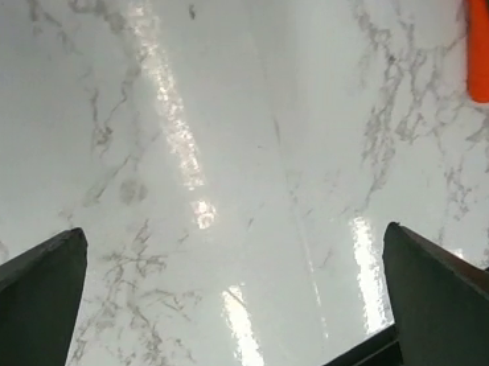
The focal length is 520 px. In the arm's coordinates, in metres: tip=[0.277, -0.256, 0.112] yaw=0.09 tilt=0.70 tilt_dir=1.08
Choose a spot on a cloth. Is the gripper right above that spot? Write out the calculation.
Cloth: at (485, 78)
Where the gripper would land: (141, 156)
Error right in the picture ≈ 0.204 m
Error up in the picture ≈ 0.025 m
Picture right, in the arm's axes = (cos(yaw), sin(yaw)) = (cos(0.09), sin(0.09)) = (0.996, 0.090)
Picture up, in the arm's axes = (-sin(yaw), cos(yaw)) = (-0.090, 0.996)
Move = error right × picture right + error up × picture up = 0.204 × (0.996, 0.090) + 0.025 × (-0.090, 0.996) = (0.201, 0.043) m
Goal = tip + move = (0.277, -0.256) + (0.201, 0.043) = (0.478, -0.213) m
Length of the move = √(0.201² + 0.043²) = 0.206 m
Lined up (within 0.02 m)? 0.206 ≥ 0.02, so no
